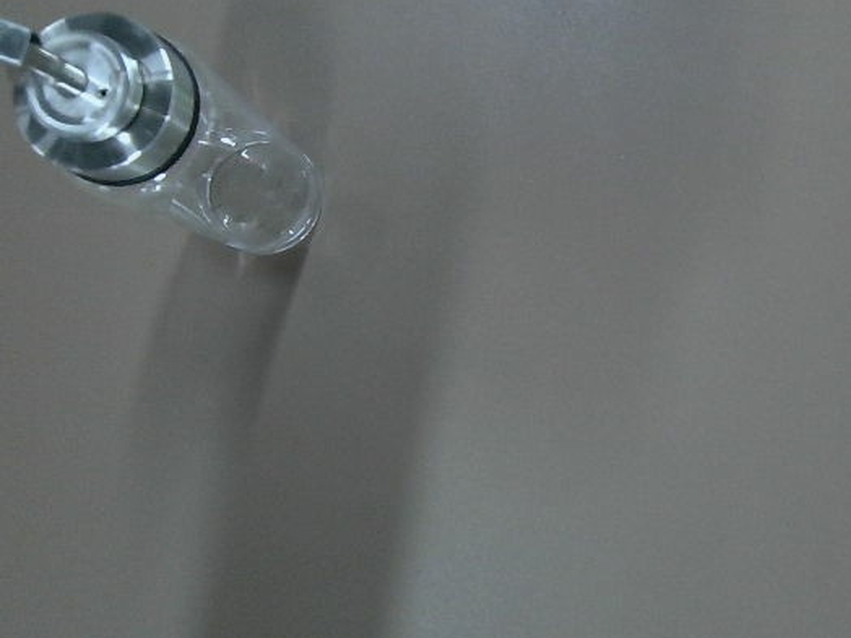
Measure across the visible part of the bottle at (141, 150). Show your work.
Real size ≈ 5.4 cm
Opposite edges: (112, 201), (194, 59)
Apparent size = √((194 − 112)² + (201 − 59)²) = 164 px
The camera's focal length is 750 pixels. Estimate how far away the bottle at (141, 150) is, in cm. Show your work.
Depth = focal length × real size ÷ apparent size = 750 × 5.4 ÷ 164 = 24.7 cm
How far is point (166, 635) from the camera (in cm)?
37.7
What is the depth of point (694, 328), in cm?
39.5
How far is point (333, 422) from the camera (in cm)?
38.7
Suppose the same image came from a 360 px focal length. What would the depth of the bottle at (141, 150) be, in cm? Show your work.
Depth = focal length × real size ÷ apparent size = 360 × 5.4 ÷ 164 = 11.9 cm
